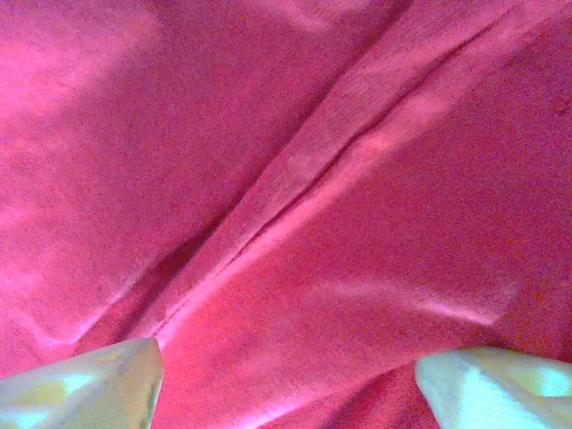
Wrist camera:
Where does the red cloth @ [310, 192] sit laterally compared with the fingertips? Measure in cm.
right by 0.3 cm

Looking through the gripper camera, what's the vertical distance between the gripper's aim line and the red cloth? Measure in cm.
up by 4.5 cm

